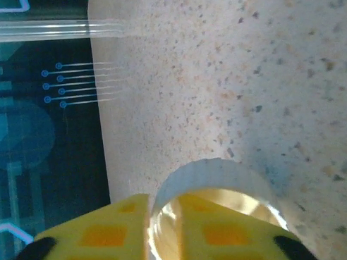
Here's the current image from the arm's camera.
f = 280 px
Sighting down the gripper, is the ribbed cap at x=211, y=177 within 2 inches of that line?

yes

